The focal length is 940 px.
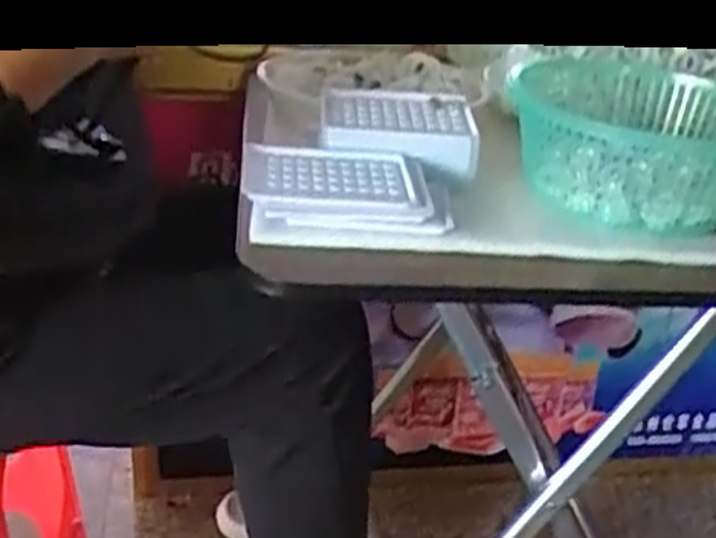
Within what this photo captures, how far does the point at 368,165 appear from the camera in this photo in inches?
29.53

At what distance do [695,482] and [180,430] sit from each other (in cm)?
101.9

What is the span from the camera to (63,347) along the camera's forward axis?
31.25 inches

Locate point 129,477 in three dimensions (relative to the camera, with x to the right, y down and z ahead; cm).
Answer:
(-36.0, 32.8, 149.4)

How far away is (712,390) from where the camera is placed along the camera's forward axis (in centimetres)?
156.0

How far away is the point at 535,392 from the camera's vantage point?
146.5cm

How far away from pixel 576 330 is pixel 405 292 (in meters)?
0.793

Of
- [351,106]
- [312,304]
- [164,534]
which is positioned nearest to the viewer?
[312,304]

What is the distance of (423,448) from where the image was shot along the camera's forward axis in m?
1.515

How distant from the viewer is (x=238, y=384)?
2.766 feet

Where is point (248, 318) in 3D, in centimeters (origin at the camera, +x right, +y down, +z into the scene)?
(-8.7, 3.9, 74.7)

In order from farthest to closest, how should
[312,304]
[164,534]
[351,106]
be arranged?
1. [164,534]
2. [351,106]
3. [312,304]

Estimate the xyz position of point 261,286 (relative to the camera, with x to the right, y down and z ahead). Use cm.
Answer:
(-7.0, 1.3, 69.2)

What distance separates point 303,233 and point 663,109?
351mm

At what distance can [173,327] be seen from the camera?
0.771 m

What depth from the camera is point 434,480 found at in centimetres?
147.2

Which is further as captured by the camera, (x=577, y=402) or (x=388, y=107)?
(x=577, y=402)

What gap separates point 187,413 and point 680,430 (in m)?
1.009

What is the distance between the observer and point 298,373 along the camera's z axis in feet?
2.722

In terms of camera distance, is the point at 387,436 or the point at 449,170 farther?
the point at 387,436

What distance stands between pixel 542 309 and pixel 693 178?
2.055 ft

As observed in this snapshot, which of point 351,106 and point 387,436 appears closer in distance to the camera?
point 351,106
